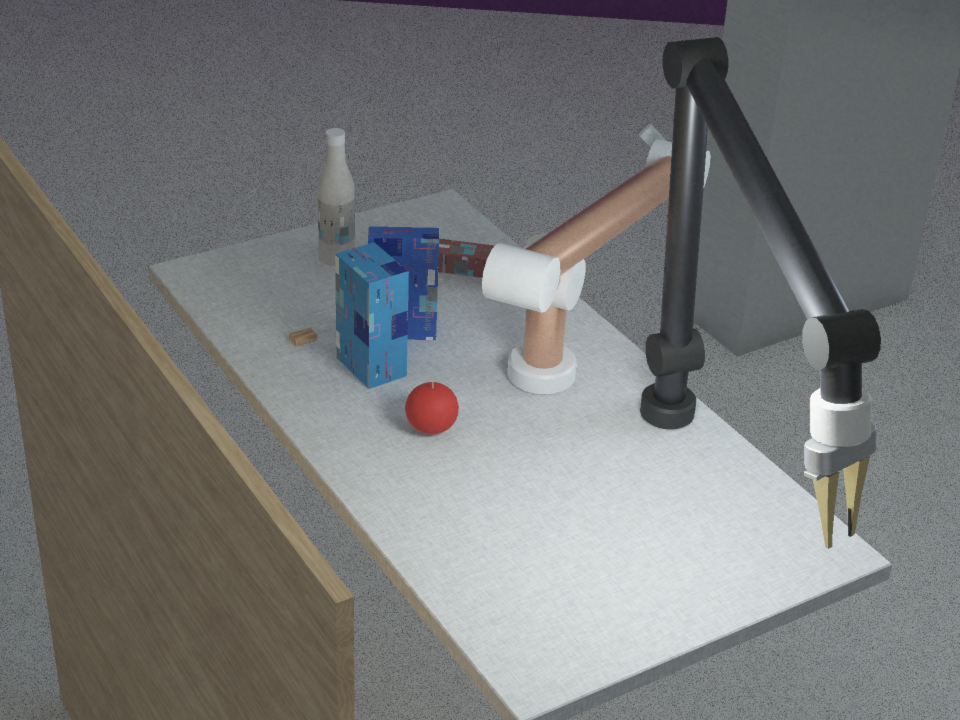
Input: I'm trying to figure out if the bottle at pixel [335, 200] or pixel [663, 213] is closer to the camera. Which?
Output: the bottle at pixel [335, 200]
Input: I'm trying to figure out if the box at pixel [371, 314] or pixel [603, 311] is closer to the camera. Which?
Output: the box at pixel [371, 314]
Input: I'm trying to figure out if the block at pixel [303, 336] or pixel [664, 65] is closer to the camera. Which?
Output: pixel [664, 65]
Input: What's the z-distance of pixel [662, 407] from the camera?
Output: 7.8 feet
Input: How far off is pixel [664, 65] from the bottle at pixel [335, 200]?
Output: 2.3 feet
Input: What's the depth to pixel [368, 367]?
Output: 7.9 feet
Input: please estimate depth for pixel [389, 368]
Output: 8.0 feet
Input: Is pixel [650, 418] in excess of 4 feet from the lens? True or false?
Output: true
